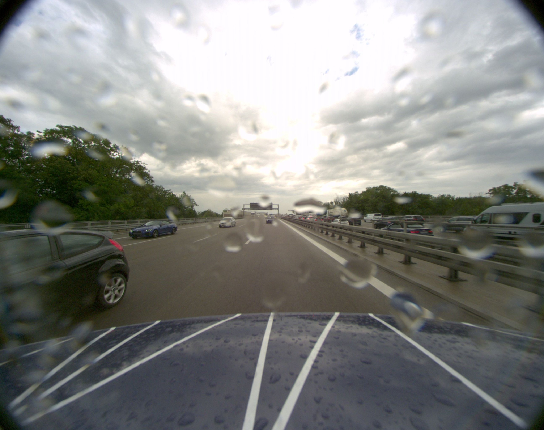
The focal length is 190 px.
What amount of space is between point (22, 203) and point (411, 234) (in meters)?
40.9

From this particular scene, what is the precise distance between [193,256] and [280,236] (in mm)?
7837

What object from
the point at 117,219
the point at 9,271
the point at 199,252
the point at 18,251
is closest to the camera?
the point at 18,251

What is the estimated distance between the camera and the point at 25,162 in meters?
27.6

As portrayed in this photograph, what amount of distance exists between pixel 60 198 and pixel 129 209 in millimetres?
8677

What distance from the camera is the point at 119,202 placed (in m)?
31.8

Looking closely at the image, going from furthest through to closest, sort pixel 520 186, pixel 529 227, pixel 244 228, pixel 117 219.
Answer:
pixel 520 186 → pixel 117 219 → pixel 244 228 → pixel 529 227

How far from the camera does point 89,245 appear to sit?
3227 millimetres

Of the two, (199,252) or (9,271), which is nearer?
(9,271)

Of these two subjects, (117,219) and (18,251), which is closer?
(18,251)

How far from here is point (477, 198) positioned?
173 feet

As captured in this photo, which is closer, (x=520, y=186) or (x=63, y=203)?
(x=63, y=203)

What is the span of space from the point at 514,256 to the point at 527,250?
2.43 meters

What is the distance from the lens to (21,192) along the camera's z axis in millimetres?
21711

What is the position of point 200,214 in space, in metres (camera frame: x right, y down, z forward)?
(-21.28, -0.94, 56.25)

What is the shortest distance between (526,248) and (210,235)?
21062mm

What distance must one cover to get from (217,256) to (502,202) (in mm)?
63400

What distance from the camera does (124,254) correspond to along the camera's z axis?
3829 millimetres

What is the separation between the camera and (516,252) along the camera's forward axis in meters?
10.2

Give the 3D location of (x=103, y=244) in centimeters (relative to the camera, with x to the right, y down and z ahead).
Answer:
(-305, 49, 344)

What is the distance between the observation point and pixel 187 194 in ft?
158

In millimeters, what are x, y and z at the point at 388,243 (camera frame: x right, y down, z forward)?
(6890, 1560, 11406)

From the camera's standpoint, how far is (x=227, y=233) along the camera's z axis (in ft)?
59.3
